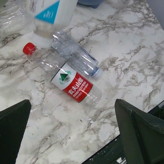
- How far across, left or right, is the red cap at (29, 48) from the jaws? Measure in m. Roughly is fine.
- Left by 0.11 m.
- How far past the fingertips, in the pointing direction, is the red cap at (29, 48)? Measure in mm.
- ~215 mm.
